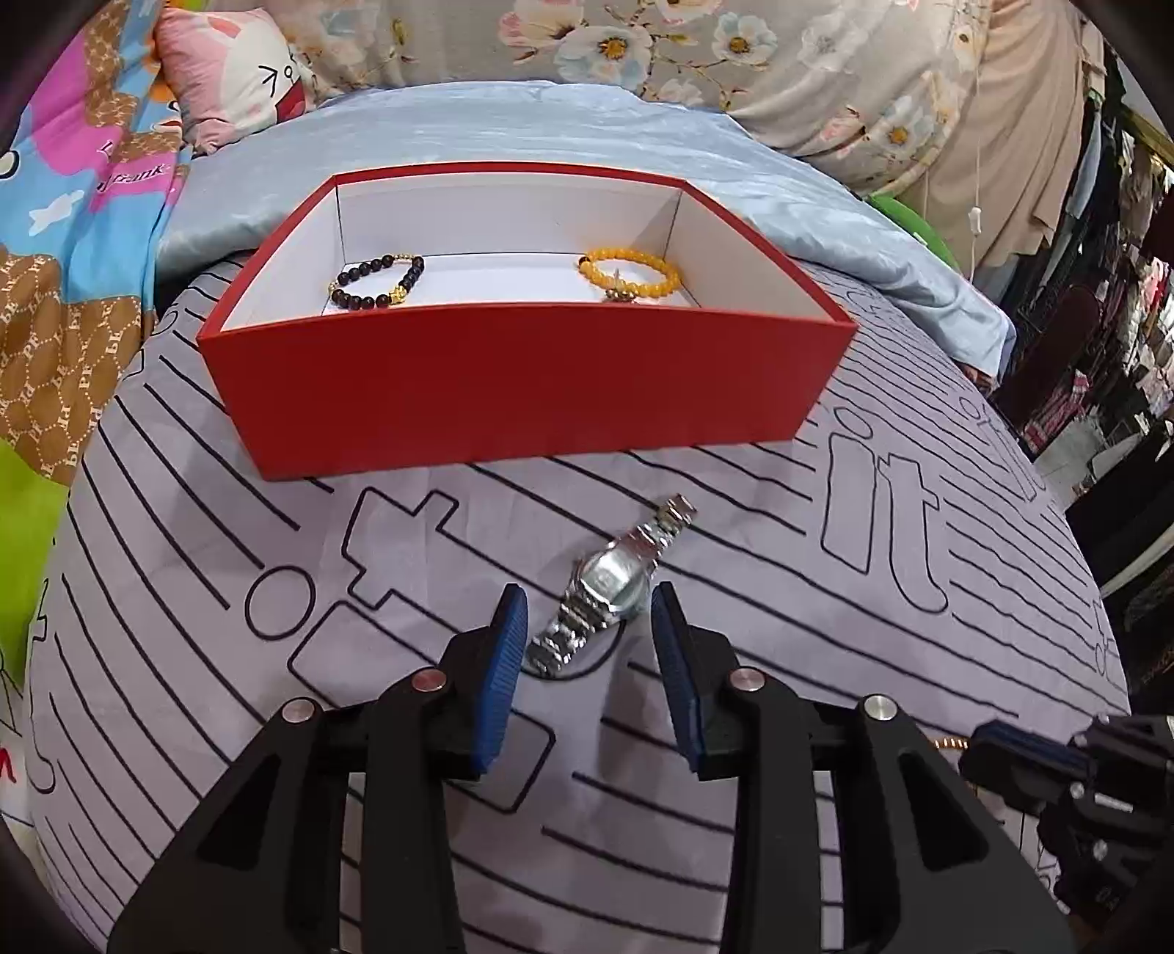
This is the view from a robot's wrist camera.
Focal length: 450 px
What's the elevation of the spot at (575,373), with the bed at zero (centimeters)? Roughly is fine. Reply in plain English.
Its height is 4 cm.

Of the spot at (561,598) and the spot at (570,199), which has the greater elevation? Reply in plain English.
It's the spot at (570,199).

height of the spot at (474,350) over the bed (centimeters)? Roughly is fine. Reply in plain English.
It's 5 cm up.

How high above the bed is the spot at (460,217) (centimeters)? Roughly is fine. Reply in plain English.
Its height is 2 cm.

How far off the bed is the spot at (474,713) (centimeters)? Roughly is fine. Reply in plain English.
Its height is 4 cm.

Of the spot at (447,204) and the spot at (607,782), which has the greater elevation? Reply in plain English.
The spot at (447,204) is higher.

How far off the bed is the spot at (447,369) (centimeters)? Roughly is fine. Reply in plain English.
It's 4 cm up.

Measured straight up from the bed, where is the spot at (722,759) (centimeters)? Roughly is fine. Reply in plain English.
It's 5 cm up.

